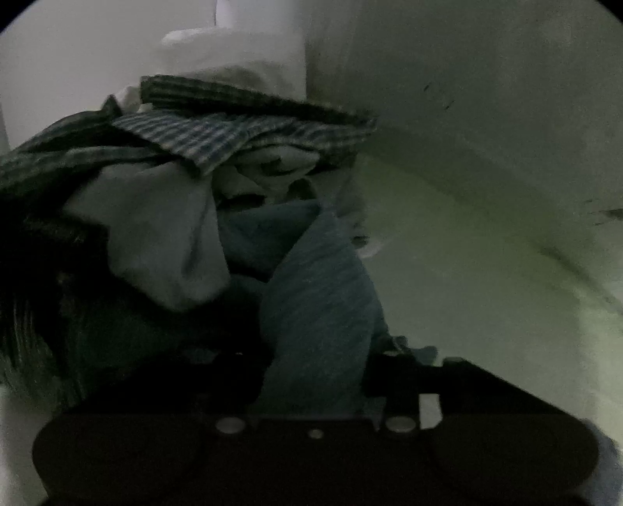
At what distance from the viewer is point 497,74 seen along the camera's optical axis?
0.192 metres

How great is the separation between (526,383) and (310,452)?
245mm

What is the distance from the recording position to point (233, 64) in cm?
27.4

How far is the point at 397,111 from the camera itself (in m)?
0.303

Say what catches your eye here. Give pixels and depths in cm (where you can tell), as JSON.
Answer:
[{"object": "pale grey garment", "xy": [156, 233]}, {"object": "blue garment", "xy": [319, 295]}, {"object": "white crumpled cloth", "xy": [233, 50], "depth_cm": 27.9}, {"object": "dark plaid shirt", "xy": [217, 136]}, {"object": "pale green striped mat", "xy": [468, 272], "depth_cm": 28.7}]

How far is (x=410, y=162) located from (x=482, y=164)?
3.88 inches

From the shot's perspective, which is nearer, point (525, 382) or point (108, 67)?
point (525, 382)

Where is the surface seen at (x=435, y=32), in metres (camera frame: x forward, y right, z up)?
(0.208, 0.122, 0.225)

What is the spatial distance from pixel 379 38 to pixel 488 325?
32.7 cm

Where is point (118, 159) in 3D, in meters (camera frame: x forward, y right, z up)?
(0.116, -0.096, 0.048)

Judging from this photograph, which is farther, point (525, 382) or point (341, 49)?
point (341, 49)

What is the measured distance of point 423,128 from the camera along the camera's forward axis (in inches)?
11.59

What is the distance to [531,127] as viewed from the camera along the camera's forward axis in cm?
19.8

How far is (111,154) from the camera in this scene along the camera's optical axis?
0.114 meters

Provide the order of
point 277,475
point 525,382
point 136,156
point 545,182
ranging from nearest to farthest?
point 277,475 < point 136,156 < point 525,382 < point 545,182

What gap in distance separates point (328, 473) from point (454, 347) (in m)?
0.220

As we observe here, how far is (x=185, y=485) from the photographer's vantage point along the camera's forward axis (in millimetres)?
33

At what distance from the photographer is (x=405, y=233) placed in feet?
1.095
